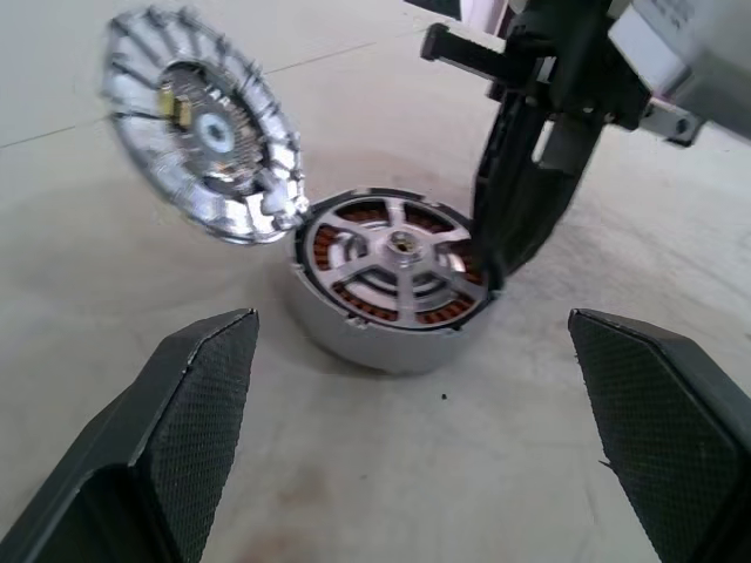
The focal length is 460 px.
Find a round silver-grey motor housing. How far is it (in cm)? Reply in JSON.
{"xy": [377, 333], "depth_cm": 18.0}
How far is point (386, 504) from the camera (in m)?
0.16
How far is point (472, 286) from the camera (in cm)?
20.7
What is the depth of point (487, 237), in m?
0.20
